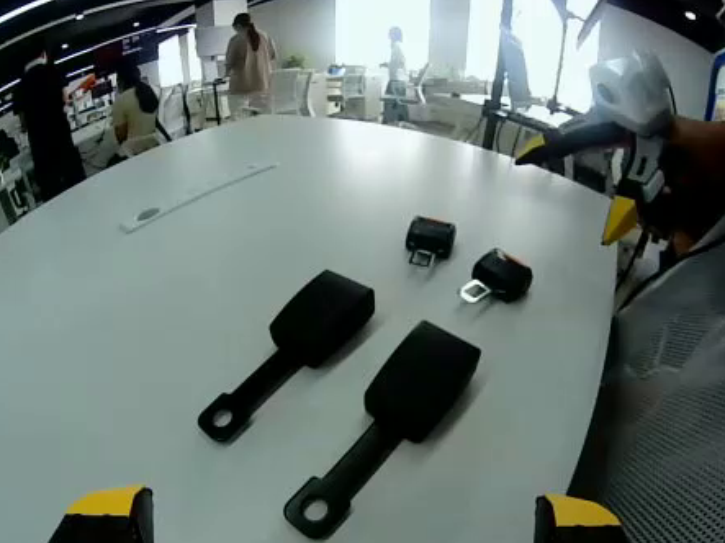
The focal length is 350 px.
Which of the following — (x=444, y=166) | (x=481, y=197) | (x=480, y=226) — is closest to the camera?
(x=480, y=226)

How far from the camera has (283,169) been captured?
1.725 feet

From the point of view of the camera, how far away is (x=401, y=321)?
0.871 ft

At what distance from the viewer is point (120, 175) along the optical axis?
0.555 metres

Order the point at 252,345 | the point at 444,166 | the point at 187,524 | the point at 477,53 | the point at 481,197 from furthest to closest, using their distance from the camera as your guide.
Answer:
1. the point at 477,53
2. the point at 444,166
3. the point at 481,197
4. the point at 252,345
5. the point at 187,524

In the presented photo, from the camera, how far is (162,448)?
0.537 ft

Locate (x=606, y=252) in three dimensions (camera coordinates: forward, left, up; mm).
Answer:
(407, -347, 42)

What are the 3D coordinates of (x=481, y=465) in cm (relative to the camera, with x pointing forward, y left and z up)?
(17.3, -7.3, -11.1)

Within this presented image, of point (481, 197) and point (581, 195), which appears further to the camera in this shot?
point (581, 195)

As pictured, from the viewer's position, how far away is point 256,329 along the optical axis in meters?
0.249

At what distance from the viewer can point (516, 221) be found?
1.425ft

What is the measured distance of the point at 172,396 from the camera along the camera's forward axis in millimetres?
194

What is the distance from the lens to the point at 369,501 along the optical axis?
0.155m

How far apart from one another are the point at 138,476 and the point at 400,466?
0.517 feet

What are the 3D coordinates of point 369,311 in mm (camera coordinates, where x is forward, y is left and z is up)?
(262, -5, -30)

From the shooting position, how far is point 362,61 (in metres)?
3.566

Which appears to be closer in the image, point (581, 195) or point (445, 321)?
point (445, 321)

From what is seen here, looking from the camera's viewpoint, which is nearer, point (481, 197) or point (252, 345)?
point (252, 345)

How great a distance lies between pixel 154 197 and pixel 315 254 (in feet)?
1.016

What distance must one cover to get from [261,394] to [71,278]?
0.932ft

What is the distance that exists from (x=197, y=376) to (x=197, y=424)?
3.8 centimetres

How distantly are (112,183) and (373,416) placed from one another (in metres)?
0.641

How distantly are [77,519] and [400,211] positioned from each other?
409 millimetres
